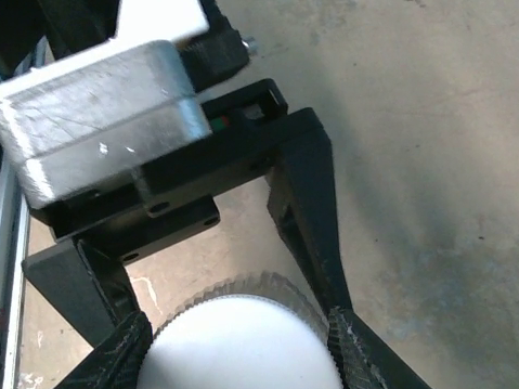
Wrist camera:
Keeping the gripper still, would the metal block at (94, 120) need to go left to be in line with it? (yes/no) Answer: No
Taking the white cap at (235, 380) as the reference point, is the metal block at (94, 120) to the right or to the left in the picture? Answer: Left
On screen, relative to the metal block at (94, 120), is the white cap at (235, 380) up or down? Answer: Down
